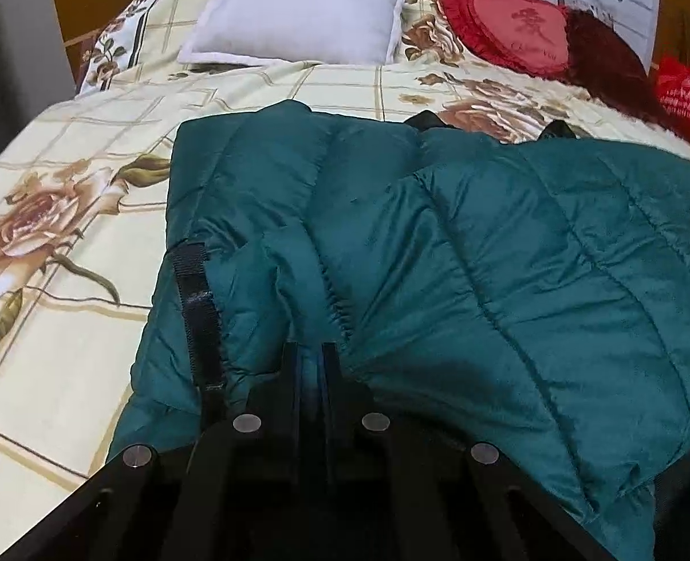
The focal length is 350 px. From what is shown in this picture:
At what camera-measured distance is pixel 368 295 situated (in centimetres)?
12.7

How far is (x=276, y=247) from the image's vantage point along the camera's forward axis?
0.405 ft

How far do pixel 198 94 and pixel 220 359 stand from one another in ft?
1.37

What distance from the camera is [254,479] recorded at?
0.209ft

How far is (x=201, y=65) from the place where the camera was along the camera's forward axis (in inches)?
21.04

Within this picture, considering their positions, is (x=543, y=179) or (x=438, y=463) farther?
(x=543, y=179)

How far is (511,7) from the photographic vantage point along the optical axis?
672 millimetres

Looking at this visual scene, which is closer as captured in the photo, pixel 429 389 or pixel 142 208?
pixel 429 389

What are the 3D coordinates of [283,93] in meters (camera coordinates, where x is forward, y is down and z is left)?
(0.396, -0.235, 0.072)

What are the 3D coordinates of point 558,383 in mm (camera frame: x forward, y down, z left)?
(101, 35, -74)

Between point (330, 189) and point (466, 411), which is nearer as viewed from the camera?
point (466, 411)

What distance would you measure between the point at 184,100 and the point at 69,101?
290 mm

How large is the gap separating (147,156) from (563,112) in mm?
564

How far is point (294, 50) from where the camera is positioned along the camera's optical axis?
51.7cm

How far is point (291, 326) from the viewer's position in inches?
4.87

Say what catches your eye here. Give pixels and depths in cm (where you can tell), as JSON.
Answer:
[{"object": "dark green quilted jacket", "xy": [481, 253], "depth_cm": 12.7}, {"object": "white pillow", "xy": [304, 4], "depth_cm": 49.2}, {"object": "black strap", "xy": [198, 316], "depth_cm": 10.9}, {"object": "dark red throw", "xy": [607, 58]}, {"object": "red heart cushion", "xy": [510, 27], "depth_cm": 68.7}, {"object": "cream floral cover", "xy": [23, 253], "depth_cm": 19.6}]

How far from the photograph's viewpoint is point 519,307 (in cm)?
11.6

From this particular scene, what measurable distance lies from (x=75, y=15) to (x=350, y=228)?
1317mm
